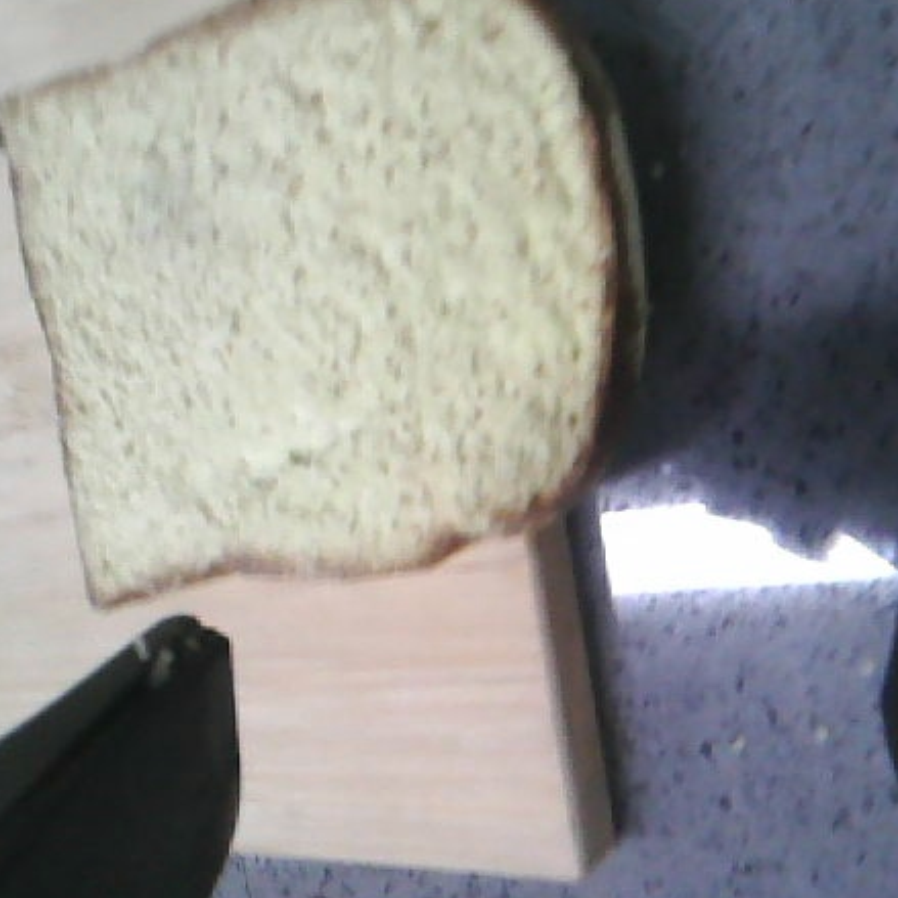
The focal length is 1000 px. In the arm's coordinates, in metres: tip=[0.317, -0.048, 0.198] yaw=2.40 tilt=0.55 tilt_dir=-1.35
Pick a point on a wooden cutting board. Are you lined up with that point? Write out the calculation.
Wooden cutting board: pixel (420, 714)
Spot straight below the gripper: (765, 544)
Offset right in the image ≈ -0.070 m
Offset up in the image ≈ -0.039 m
Image right, in the arm's axes = (cos(yaw), sin(yaw)) = (cos(2.40), sin(2.40)) = (-0.737, 0.675)
Image up, in the arm's axes = (-sin(yaw), cos(yaw)) = (-0.675, -0.737)
Move = offset right × image right + offset up × image up = -0.070 × (-0.737, 0.675) + (-0.039) × (-0.675, -0.737) = (0.078, -0.019) m
Goal = tip + move = (0.317, -0.048) + (0.078, -0.019) = (0.395, -0.067) m
Distance to move = √(0.078² + (-0.019)²) = 0.080 m
Lined up (within 0.02 m)? 0.080 ≥ 0.02, so no
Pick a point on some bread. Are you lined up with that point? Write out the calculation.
Bread: pixel (328, 226)
Spot straight below the gripper: (765, 544)
Offset right in the image ≈ -0.075 m
Offset up in the image ≈ 0.064 m
Image right, in the arm's axes = (cos(yaw), sin(yaw)) = (cos(2.40), sin(2.40)) = (-0.737, 0.675)
Image up, in the arm's axes = (-sin(yaw), cos(yaw)) = (-0.675, -0.737)
Move = offset right × image right + offset up × image up = -0.075 × (-0.737, 0.675) + 0.064 × (-0.675, -0.737) = (0.012, -0.098) m
Goal = tip + move = (0.317, -0.048) + (0.012, -0.098) = (0.329, -0.146) m
Distance to move = √(0.012² + (-0.098)²) = 0.099 m
Lined up (within 0.02 m)? 0.099 ≥ 0.02, so no
